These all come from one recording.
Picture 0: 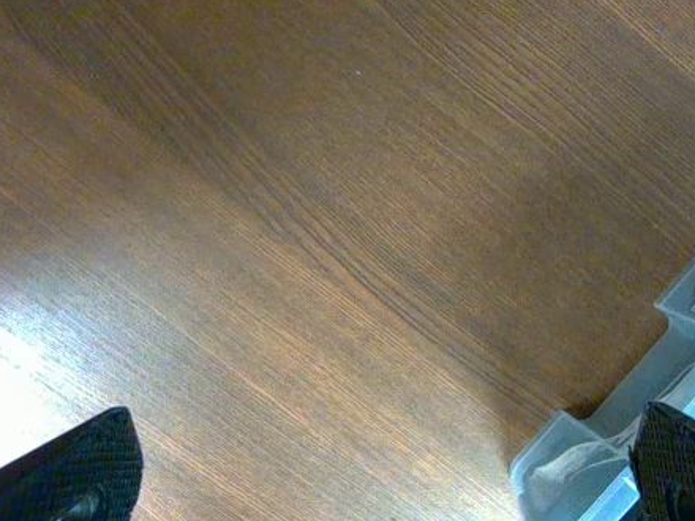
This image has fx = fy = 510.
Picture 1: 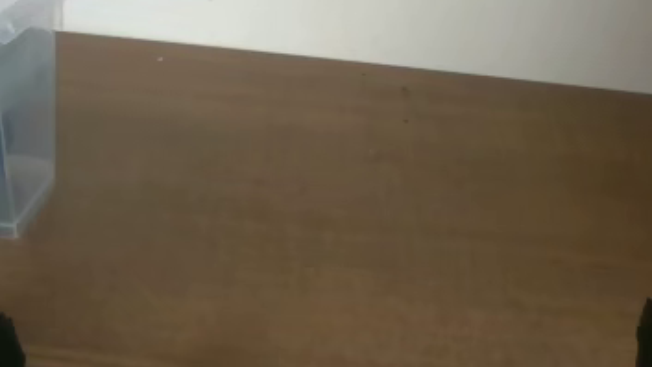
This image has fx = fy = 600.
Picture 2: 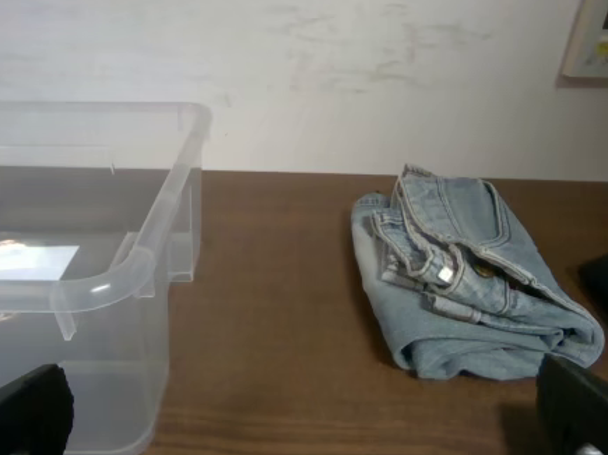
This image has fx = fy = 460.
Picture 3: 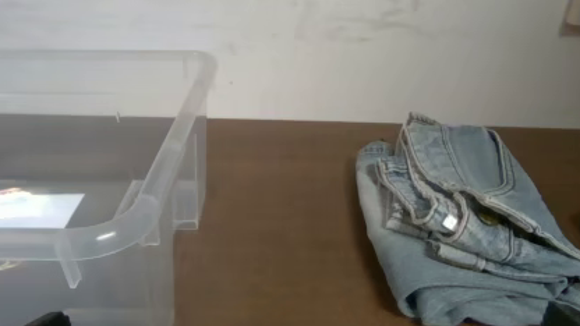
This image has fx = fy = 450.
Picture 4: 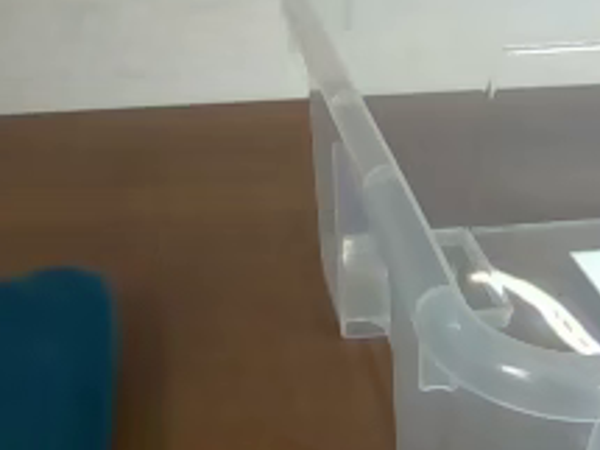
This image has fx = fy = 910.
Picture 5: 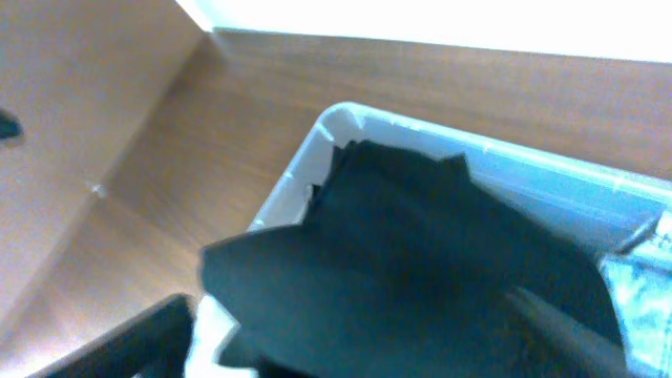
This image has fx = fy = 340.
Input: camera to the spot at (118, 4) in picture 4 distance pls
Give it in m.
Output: 0.588
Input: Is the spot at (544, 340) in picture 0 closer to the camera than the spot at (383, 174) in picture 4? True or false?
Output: false
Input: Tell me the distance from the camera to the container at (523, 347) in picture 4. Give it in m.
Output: 0.187
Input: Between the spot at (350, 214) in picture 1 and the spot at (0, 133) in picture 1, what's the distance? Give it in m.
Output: 0.216
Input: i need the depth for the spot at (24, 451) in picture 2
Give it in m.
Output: 0.079
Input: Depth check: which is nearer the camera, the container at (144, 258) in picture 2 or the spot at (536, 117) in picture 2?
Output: container at (144, 258) in picture 2
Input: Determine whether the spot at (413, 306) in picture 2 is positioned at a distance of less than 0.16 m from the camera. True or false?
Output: false
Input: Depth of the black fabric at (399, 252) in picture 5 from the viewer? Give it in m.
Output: 0.220
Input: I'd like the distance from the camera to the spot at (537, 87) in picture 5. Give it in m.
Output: 0.397
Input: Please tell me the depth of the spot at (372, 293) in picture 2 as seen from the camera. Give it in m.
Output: 0.360
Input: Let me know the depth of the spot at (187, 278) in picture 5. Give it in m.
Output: 0.488
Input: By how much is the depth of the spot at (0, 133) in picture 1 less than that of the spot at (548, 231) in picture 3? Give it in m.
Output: 0.047
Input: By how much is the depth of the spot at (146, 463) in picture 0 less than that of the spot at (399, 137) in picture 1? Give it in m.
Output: 0.099
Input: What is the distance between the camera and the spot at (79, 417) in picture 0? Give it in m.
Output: 0.404
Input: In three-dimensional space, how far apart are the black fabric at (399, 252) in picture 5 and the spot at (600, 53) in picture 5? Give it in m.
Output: 0.368
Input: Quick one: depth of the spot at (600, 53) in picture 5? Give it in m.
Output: 0.386
